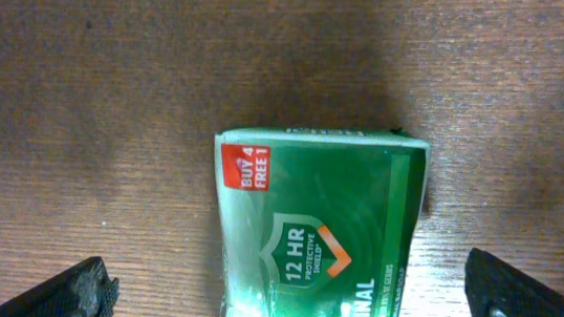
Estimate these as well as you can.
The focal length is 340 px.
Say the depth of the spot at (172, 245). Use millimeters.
The camera is 124mm from the spot at (172, 245).
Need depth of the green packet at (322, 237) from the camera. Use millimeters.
Roughly 86mm from the viewpoint.
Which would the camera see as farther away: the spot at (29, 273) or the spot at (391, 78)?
It's the spot at (29, 273).
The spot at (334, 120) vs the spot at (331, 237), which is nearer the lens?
The spot at (331, 237), it seems.
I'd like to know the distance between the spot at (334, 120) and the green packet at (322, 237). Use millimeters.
Close to 41mm.
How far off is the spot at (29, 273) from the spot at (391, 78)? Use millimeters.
It comes to 153mm.
